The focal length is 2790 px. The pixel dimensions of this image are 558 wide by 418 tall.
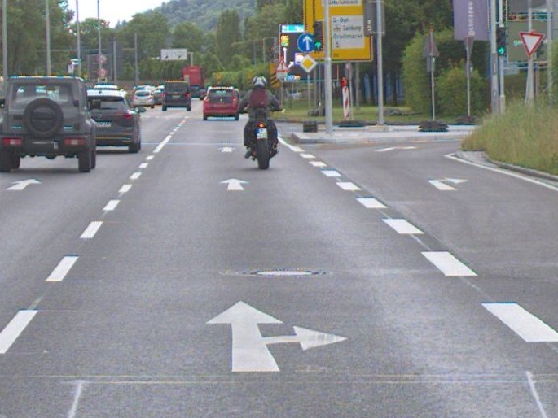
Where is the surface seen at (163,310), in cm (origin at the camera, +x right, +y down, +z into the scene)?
(-80, 69, 1929)

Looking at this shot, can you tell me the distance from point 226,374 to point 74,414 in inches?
73.3

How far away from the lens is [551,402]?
1401cm

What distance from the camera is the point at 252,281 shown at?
869 inches

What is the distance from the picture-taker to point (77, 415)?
43.3 ft

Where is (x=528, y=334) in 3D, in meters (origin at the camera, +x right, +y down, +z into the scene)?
(1.54, 0.77, 17.21)

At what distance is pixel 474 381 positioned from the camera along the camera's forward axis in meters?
14.6

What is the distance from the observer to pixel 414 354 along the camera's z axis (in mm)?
15935

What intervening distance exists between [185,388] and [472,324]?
393 cm

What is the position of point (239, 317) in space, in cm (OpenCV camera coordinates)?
(-26, 71, 1828)

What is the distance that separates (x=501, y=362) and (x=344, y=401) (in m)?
2.02

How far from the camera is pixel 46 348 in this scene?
1620cm

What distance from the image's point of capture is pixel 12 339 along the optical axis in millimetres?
16900

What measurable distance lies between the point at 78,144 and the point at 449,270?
25149 mm

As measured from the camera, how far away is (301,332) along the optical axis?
17.4m

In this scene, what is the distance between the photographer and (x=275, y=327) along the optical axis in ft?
58.2
